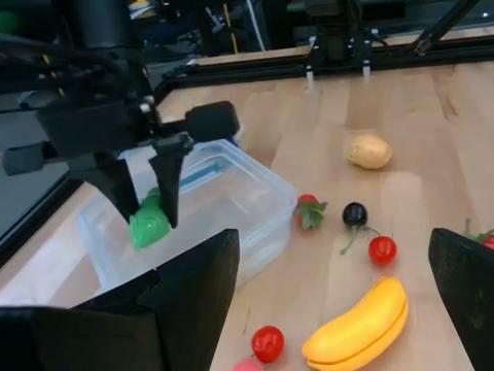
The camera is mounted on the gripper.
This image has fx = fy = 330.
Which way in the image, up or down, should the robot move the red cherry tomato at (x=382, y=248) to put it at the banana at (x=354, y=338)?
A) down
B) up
A

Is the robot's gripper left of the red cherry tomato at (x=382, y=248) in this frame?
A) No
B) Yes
B

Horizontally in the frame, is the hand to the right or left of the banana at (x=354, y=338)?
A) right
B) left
B

